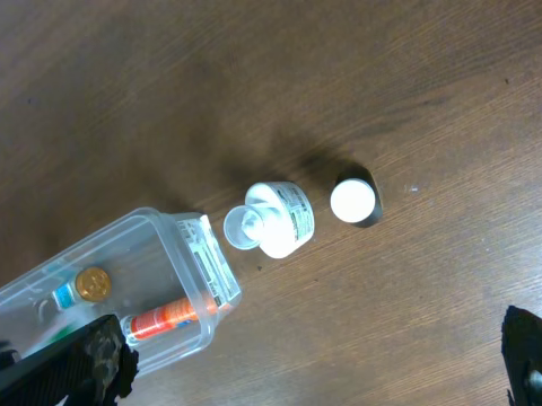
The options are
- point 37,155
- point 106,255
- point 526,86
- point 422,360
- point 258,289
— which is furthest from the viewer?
point 37,155

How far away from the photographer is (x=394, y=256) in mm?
348

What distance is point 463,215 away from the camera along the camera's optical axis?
1.066 feet

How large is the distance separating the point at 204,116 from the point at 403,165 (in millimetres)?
216

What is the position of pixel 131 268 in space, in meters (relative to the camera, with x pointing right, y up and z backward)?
(-0.165, -0.079, -0.449)

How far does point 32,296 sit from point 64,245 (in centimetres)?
6.8

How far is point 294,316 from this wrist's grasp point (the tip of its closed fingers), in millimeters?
306

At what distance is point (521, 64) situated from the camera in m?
0.300

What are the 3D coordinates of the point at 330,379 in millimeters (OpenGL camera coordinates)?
(63, -185, -380)

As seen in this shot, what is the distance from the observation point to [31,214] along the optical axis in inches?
19.60

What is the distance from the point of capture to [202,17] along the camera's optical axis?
1.301 feet

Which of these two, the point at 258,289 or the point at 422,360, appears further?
the point at 258,289

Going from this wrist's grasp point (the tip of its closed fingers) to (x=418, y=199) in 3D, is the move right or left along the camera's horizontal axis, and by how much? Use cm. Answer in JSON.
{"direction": "right", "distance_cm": 13.3}

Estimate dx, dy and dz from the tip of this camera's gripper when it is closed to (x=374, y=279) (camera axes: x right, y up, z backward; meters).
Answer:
(0.096, -0.041, -0.262)

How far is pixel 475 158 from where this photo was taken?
1.041 ft

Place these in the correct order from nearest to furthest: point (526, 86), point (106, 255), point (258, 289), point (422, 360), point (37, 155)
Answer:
point (526, 86)
point (422, 360)
point (258, 289)
point (106, 255)
point (37, 155)

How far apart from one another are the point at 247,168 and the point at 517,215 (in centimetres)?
26.2

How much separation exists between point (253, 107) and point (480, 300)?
11.48 inches

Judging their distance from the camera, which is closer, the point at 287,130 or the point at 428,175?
the point at 428,175

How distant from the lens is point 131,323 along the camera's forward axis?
1.367 ft

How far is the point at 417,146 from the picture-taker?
1.095 ft

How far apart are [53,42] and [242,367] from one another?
0.450 metres

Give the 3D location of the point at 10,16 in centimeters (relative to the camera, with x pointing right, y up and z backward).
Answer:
(-32.8, 23.7, -48.5)

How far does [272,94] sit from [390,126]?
0.123 m

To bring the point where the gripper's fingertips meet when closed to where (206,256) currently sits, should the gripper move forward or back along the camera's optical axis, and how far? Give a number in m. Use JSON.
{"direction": "forward", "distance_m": 0.266}

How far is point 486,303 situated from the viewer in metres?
0.324

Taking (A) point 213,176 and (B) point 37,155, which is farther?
(B) point 37,155
